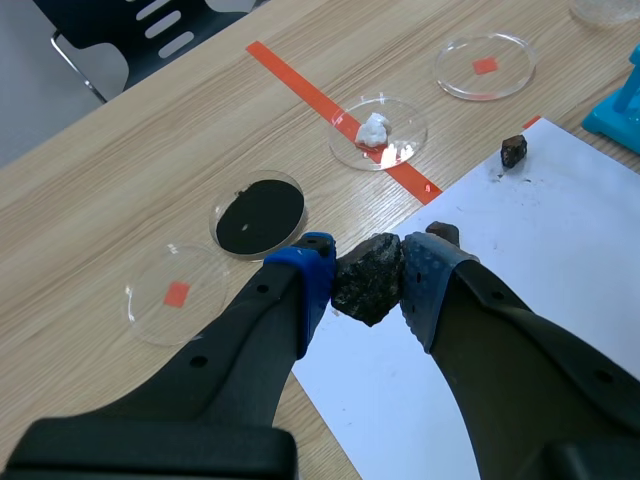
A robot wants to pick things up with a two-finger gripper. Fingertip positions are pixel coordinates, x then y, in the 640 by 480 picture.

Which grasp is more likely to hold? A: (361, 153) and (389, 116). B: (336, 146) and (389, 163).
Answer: A

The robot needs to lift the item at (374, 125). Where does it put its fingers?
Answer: [[354, 127], [399, 141]]

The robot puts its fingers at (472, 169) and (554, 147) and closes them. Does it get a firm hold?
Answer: Yes

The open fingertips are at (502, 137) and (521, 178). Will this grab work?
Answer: Yes

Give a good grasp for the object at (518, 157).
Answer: [[485, 152], [537, 161]]

